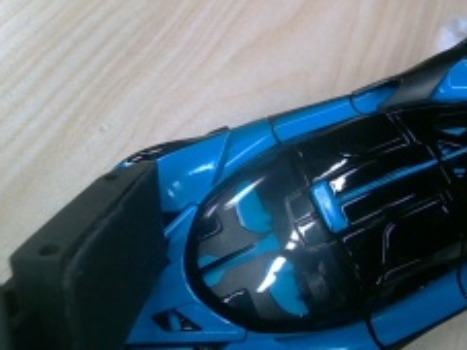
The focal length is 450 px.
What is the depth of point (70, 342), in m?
0.061
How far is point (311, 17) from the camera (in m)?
0.166
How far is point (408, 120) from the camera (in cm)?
10.1
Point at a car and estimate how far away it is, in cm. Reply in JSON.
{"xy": [334, 202], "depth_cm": 8.9}
